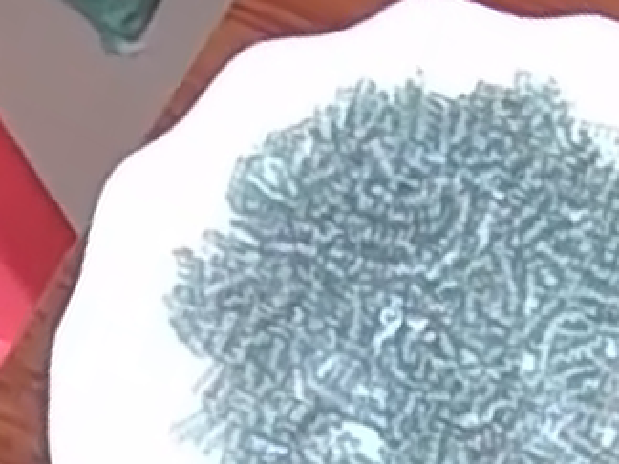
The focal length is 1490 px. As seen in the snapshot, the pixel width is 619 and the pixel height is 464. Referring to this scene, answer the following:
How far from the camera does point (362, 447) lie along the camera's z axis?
363 mm

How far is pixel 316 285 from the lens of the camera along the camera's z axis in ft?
1.237

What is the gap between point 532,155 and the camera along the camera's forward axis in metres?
0.385

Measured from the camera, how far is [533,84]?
393 mm

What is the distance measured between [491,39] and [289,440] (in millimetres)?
120

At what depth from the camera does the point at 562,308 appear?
1.222ft

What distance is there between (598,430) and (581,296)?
0.116 ft

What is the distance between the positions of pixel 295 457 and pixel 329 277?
0.153 feet

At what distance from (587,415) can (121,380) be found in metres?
0.113

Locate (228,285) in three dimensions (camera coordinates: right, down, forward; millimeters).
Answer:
(-20, 14, 379)

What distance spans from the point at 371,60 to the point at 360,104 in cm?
1.4

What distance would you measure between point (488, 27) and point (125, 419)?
14.0 cm

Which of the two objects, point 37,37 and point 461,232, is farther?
point 37,37

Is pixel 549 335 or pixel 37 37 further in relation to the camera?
pixel 37 37

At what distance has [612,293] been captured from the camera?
14.66 inches

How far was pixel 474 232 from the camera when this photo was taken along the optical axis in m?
0.380

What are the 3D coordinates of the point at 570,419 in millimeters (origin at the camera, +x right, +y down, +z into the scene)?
(64, 46, 361)

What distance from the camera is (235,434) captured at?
0.364 metres

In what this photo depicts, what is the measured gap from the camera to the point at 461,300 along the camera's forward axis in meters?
0.374

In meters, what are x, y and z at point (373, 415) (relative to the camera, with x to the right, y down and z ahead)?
(0.016, 0.045, 0.365)

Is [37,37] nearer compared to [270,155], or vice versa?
[270,155]
